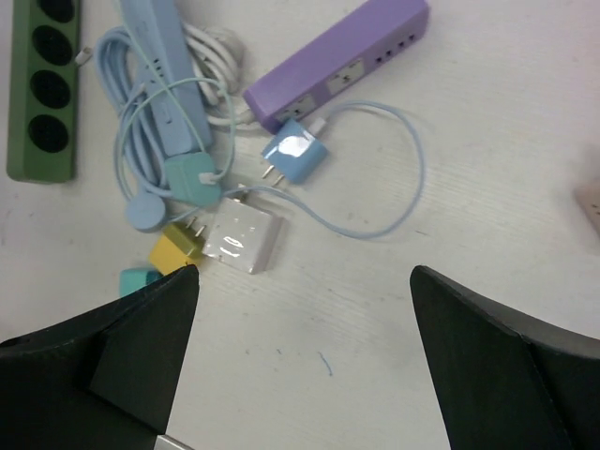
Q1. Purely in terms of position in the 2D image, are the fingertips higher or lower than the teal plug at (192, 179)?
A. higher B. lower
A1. B

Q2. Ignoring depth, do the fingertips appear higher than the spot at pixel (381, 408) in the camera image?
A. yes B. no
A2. A

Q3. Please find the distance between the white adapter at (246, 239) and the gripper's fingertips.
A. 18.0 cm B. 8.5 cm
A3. A

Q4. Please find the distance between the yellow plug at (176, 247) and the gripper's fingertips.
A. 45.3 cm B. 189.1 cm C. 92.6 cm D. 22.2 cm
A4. D

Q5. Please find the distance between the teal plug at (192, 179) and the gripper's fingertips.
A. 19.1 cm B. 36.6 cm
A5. A

